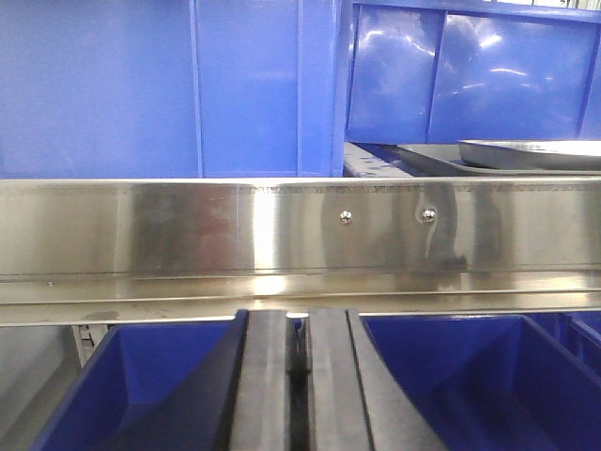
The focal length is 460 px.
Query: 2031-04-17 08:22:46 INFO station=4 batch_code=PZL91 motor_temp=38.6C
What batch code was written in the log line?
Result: PZL91
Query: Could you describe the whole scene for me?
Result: A shiny metal counter edge runs across the middle of the view, with tall glossy blue panels behind it and a shallow round metal object on top at the right. Below it are dark blue open bins. The gripper's grey jaws reach up from the bottom of the picture.
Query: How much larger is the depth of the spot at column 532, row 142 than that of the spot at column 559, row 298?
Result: 0.20 m.
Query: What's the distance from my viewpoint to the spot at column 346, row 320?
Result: 0.11 m.
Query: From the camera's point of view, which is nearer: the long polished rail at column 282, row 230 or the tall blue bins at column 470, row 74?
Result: The long polished rail.
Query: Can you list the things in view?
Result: Metal counter, blue panels, blue bins, round metal object, gripper jaws
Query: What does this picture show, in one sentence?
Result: It shows a polished metal counter seen from the front, with blue panels behind it, blue bins underneath and a gripper's jaws in the foreground.
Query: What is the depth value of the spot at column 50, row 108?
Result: 0.29 m.
